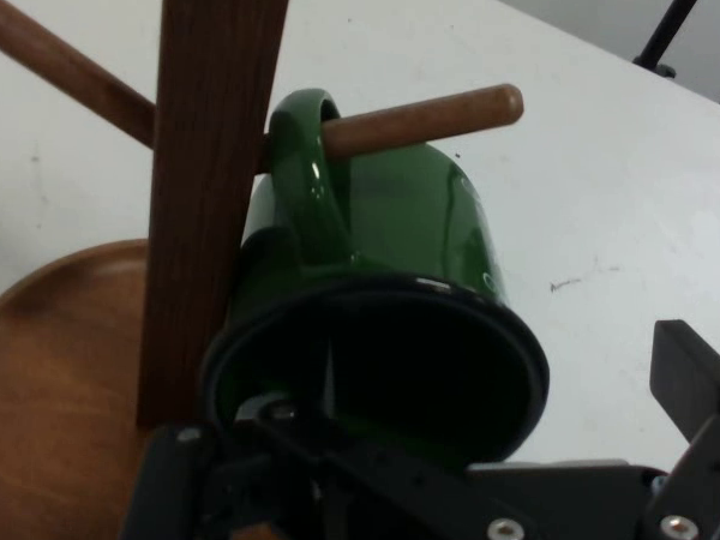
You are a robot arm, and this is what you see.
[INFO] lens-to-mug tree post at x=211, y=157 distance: 15.9 cm
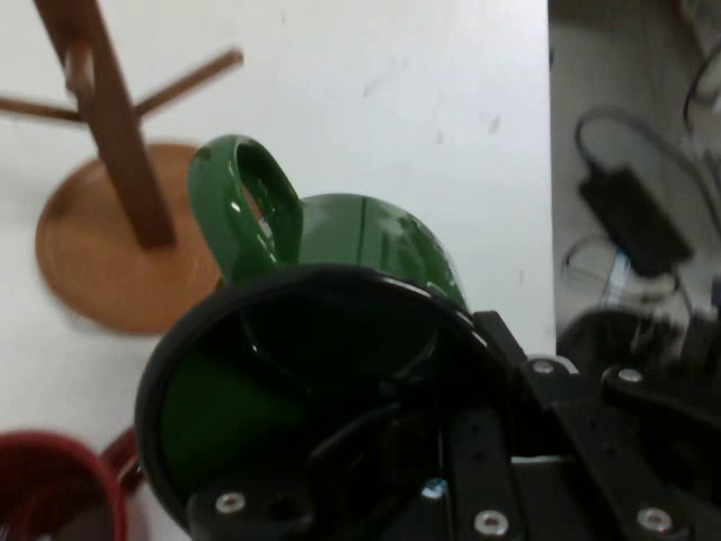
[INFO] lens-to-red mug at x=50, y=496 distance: 35.5 cm
